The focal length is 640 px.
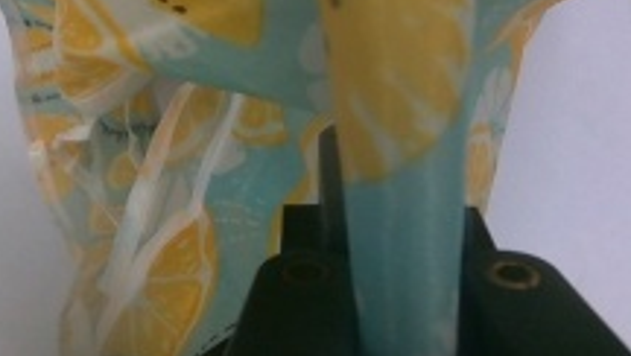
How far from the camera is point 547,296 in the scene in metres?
0.071

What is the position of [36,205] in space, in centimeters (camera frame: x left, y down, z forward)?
(14.2, 1.4, 32.4)

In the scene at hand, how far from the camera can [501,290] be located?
0.073m

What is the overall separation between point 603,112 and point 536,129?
3.8 centimetres

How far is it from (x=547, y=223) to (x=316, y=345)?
306mm

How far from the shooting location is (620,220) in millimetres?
346

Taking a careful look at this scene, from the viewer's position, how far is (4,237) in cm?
32.7

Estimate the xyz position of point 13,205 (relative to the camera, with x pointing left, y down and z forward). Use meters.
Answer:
(0.154, 0.014, 0.324)

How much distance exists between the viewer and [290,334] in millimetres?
66

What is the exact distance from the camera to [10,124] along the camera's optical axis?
1.036ft

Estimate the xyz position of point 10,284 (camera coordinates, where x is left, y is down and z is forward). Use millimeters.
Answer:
(158, 55, 332)

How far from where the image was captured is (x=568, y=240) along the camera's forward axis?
0.346 m

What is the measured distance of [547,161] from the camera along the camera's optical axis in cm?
33.8

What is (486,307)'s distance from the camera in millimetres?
70
